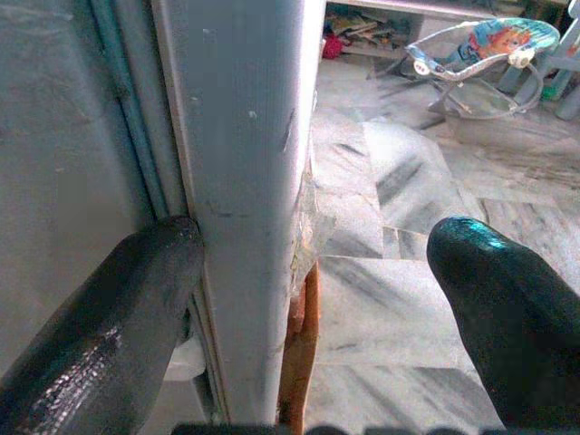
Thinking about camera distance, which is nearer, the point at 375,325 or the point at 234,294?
the point at 234,294

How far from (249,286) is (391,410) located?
0.811 m

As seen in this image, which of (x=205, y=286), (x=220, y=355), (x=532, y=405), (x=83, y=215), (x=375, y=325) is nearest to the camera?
(x=532, y=405)

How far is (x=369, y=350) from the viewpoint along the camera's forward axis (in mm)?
879

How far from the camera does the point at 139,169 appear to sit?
0.301 ft

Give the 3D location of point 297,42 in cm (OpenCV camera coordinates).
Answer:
(0.1, -3.2, 6.8)

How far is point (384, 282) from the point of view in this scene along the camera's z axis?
3.323ft

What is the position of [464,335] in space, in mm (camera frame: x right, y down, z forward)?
(41, 28, 87)

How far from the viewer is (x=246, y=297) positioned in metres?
0.122

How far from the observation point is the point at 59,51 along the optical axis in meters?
0.064

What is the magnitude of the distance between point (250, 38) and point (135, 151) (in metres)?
0.041

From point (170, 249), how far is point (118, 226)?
2.7 centimetres

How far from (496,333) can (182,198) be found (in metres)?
0.079

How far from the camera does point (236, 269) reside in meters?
0.111

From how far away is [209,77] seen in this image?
0.070 m

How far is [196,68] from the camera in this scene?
2.70 inches

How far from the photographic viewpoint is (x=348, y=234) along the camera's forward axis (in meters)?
1.124

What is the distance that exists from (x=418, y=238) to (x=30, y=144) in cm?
115.3

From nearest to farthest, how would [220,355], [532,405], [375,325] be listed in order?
[532,405], [220,355], [375,325]

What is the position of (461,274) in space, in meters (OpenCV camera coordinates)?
(0.040, 0.013, 0.088)

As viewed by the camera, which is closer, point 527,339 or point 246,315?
point 527,339

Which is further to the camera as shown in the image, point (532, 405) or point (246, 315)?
point (246, 315)

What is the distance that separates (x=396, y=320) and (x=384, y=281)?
0.381 feet
